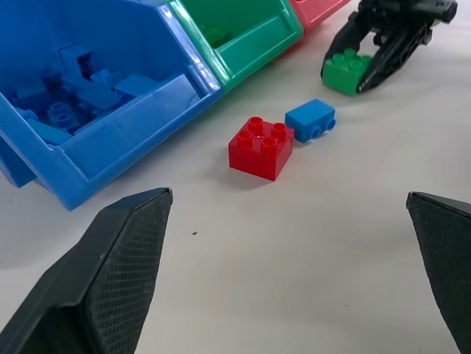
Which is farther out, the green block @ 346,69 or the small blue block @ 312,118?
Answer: the green block
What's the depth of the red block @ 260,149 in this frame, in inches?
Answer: 8.4 in
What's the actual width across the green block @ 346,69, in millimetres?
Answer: 34 mm
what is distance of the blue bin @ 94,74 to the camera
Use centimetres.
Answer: 26.9 cm
